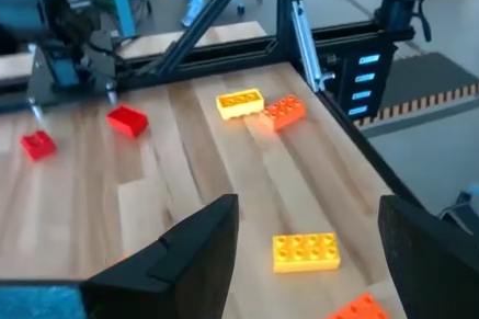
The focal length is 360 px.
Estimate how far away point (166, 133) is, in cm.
50.5
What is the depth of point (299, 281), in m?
0.353
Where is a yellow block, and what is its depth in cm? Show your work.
Position in the image: (306, 252)
Opposite edges: (273, 254), (338, 251)
Size in pixels = √((338 - 273)² + (254 - 251)²) = 65 px
Actual size ≈ 6.4 cm
Distance = focal length × actual size / size in pixels = 360 × 6.4 / 65 = 35.4 cm
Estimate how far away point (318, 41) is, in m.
0.681
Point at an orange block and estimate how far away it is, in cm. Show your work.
Position in the image: (284, 111)
Opposite edges: (263, 123), (302, 103)
Size in pixels = √((302 - 263)² + (123 - 103)²) = 44 px
Actual size ≈ 6.6 cm
Distance = focal length × actual size / size in pixels = 360 × 6.6 / 44 = 54.0 cm
